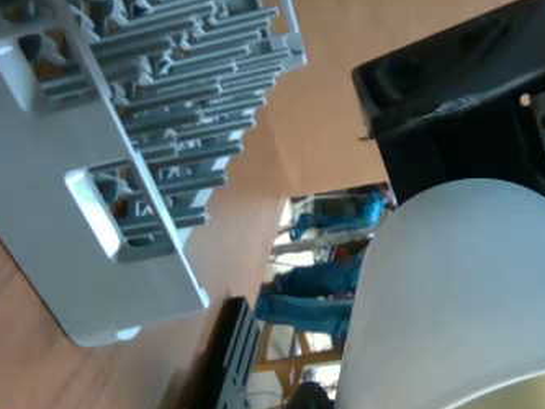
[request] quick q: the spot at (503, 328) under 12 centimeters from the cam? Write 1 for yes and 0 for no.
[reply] 1
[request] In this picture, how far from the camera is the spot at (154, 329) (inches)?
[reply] Approximately 18 inches.
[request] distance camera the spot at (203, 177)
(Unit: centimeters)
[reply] About 41 centimeters.
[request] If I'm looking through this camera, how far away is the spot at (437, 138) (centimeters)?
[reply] I'd estimate 18 centimeters.
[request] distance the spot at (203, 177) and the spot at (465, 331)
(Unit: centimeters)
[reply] Roughly 35 centimeters.
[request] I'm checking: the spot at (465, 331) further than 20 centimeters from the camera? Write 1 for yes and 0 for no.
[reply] 0
